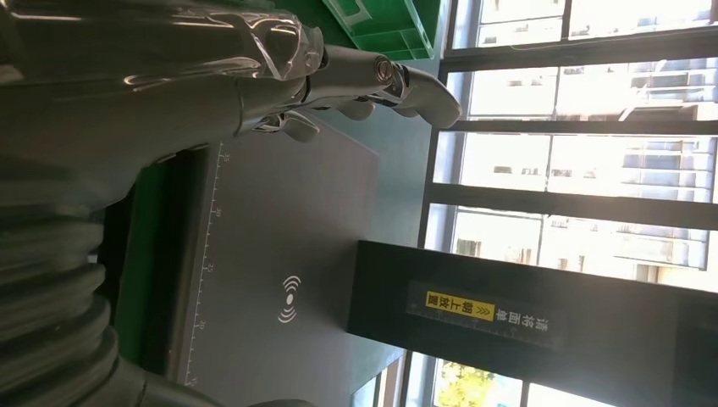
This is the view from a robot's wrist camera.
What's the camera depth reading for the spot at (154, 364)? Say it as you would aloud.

Twenty-six centimetres.

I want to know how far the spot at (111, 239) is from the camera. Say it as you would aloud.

Twenty-four centimetres.

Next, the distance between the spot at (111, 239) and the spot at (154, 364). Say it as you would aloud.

Nine centimetres.

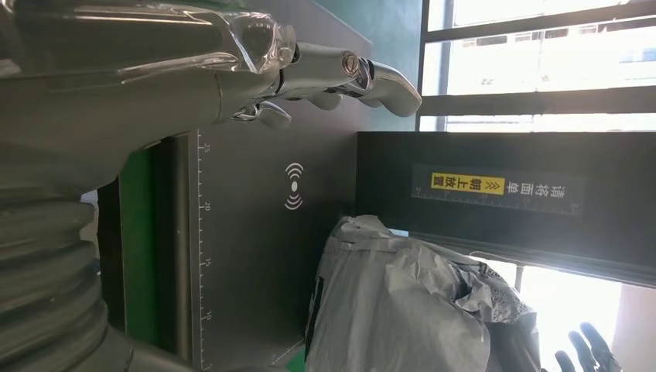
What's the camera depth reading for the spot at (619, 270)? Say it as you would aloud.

Thirty-two centimetres.

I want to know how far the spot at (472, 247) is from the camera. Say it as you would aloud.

Thirty-nine centimetres.

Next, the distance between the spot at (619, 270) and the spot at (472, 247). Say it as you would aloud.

Thirteen centimetres.

